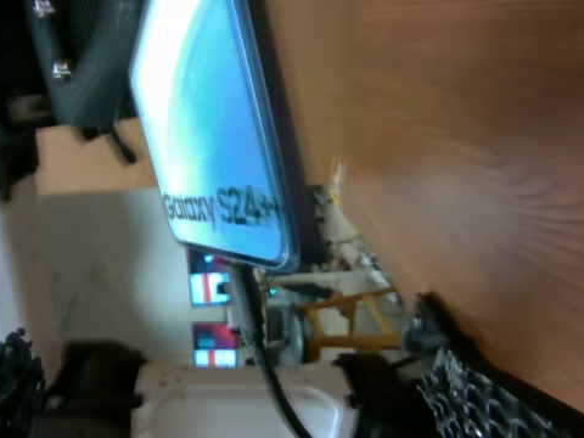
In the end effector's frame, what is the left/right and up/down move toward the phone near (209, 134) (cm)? To center the phone near (209, 134) on the tool axis, the gripper moves 0.7 centimeters left and 5.1 centimeters up.
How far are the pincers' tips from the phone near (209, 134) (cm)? The fingertips are 5.5 centimeters from the phone near (209, 134).
